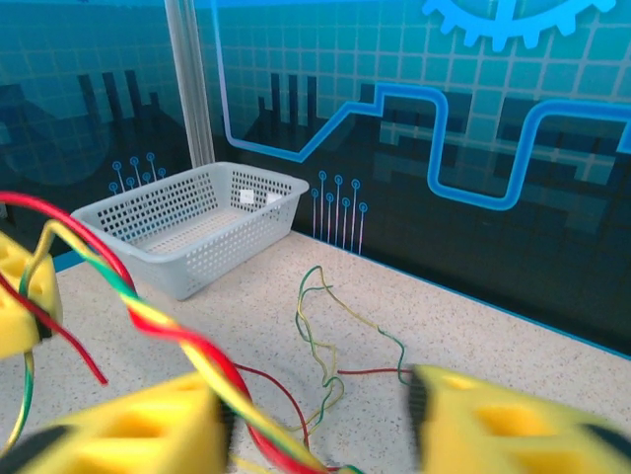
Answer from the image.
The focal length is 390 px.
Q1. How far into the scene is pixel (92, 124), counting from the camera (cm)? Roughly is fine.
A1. 71 centimetres

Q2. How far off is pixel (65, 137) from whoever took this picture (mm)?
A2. 681 millimetres

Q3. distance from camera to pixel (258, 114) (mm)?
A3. 762 millimetres

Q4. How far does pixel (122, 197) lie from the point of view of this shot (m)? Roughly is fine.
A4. 0.69 metres

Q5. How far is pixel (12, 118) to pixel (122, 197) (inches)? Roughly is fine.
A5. 8 inches

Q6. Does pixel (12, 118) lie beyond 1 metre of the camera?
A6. Nope

